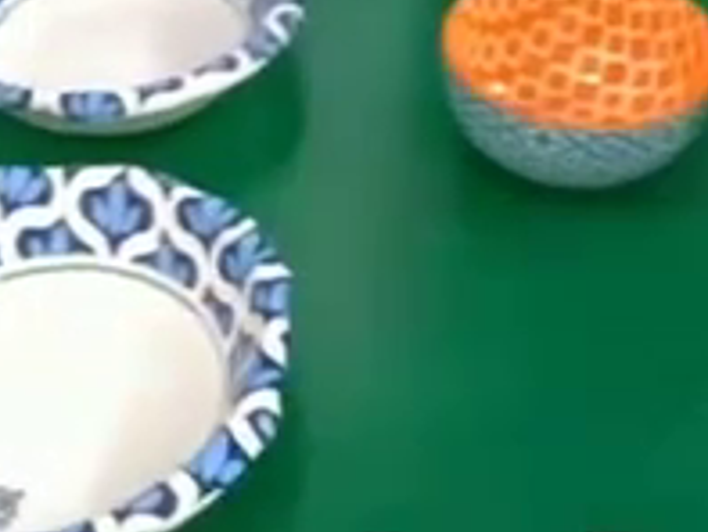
The point at (199,52) appears at a camera distance of 59.5cm.
In camera coordinates, the point at (706,30) has a depth of 52.8cm.
The distance of the point at (415,203) from the point at (706,30) is about 15.2cm.
The point at (185,203) sits 45.6cm from the camera.
